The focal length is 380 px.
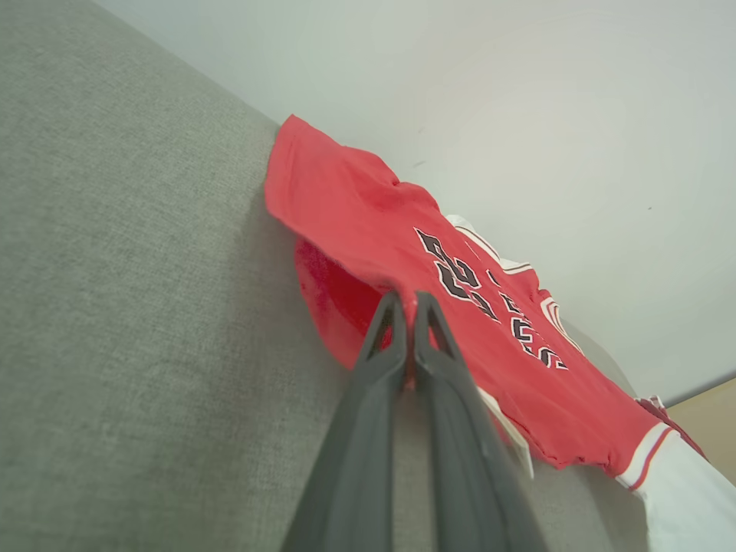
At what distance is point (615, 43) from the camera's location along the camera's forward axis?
0.444m

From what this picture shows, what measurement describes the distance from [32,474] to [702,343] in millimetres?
1291

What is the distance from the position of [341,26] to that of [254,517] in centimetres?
47.5

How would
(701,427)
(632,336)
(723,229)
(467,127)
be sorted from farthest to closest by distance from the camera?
(701,427)
(632,336)
(723,229)
(467,127)

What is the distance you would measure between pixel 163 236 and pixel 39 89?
9.2 cm

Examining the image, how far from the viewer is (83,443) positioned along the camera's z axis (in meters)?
0.104

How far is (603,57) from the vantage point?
0.456 m

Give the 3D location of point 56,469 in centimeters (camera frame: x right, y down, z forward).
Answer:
(-8.2, 5.1, 9.7)

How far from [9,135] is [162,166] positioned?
58 millimetres

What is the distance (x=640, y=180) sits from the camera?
1.887ft

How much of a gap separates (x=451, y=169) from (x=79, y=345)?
514mm

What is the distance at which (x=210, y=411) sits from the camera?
13.0 centimetres

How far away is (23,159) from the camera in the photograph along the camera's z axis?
0.144 metres

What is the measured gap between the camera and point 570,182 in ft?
1.884

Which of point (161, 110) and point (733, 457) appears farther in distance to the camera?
point (733, 457)

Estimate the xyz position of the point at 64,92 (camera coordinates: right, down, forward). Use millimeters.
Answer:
(-143, -87, 181)

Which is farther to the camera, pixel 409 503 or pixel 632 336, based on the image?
pixel 632 336

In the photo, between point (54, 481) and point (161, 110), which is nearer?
point (54, 481)

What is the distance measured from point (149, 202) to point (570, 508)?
0.315m

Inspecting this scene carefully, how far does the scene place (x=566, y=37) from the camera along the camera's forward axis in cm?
43.9

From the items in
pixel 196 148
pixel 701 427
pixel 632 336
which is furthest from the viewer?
pixel 701 427

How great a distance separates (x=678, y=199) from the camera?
1.984 ft

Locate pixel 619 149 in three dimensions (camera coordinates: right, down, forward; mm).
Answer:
(385, -195, 540)
